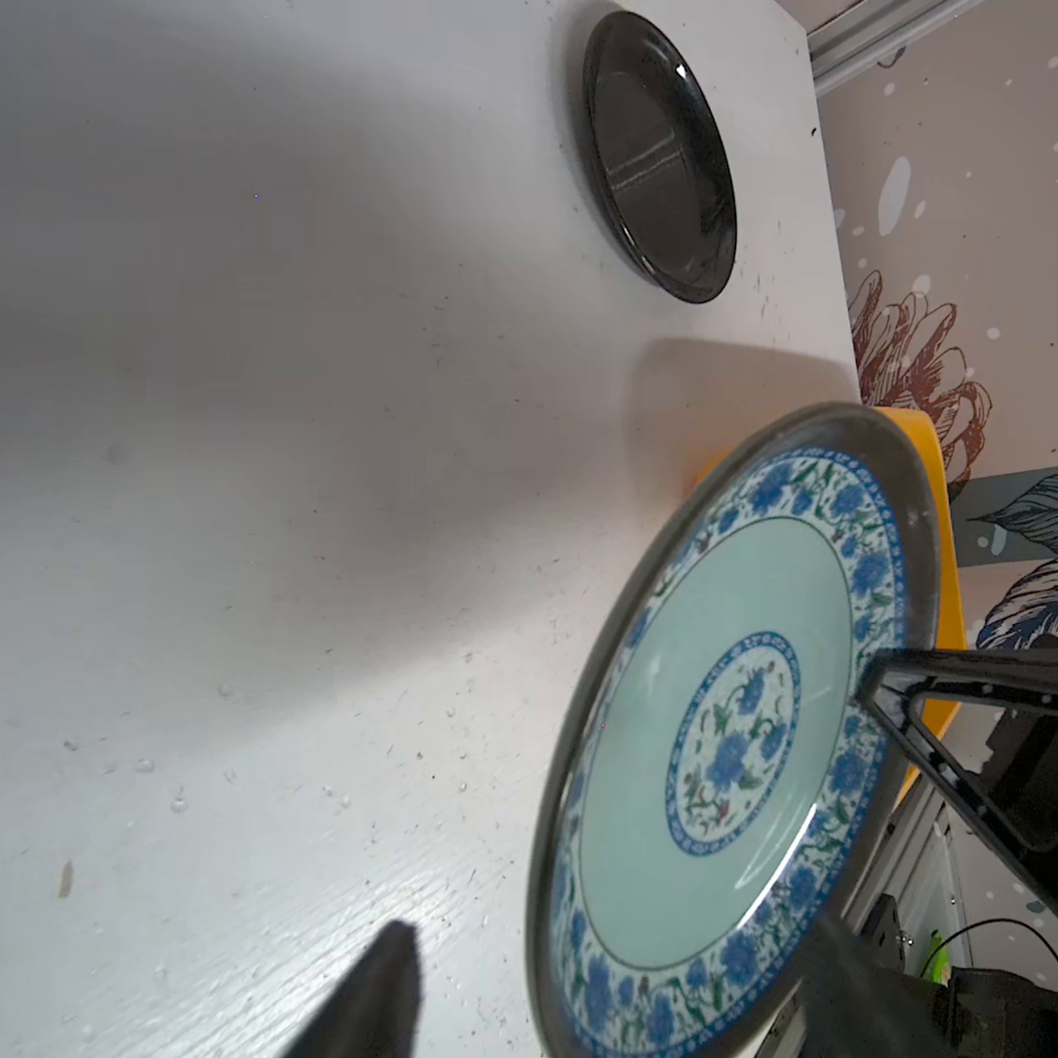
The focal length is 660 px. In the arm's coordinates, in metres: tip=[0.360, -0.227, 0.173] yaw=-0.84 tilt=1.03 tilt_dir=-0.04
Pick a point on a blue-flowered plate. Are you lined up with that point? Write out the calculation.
Blue-flowered plate: at (722, 777)
Going straight down, the gripper lands at: (530, 929)
Gap right in the picture: about 0.071 m
Gap up in the picture: about 0.016 m
Picture right, in the arm's axes = (cos(yaw), sin(yaw)) = (cos(-0.84), sin(-0.84)) = (0.667, -0.745)
Picture up, in the arm's axes = (-sin(yaw), cos(yaw)) = (0.745, 0.667)
Move = gap right * picture right + gap up * picture up = 0.071 * (0.667, -0.745) + 0.016 * (0.745, 0.667) = (0.059, -0.042) m
New position = tip + move = (0.360, -0.227) + (0.059, -0.042) = (0.419, -0.269) m
Length of the move = sqrt(0.059^2 + (-0.042)^2) = 0.072 m
Lined up (within 0.02 m)? 0.072 >= 0.02, so no
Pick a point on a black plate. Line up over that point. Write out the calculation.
Black plate: at (656, 152)
Going straight down, the gripper lands at: (530, 929)
Gap right in the picture: about 0.208 m
Gap up in the picture: about 0.344 m
Picture right, in the arm's axes = (cos(yaw), sin(yaw)) = (cos(-0.84), sin(-0.84)) = (0.667, -0.745)
Picture up, in the arm's axes = (-sin(yaw), cos(yaw)) = (0.745, 0.667)
Move = gap right * picture right + gap up * picture up = 0.208 * (0.667, -0.745) + 0.344 * (0.745, 0.667) = (0.395, 0.074) m
New position = tip + move = (0.360, -0.227) + (0.395, 0.074) = (0.755, -0.153) m
Length of the move = sqrt(0.395^2 + 0.074^2) = 0.402 m
Lined up before moving (within 0.02 m)? 0.402 >= 0.02, so no
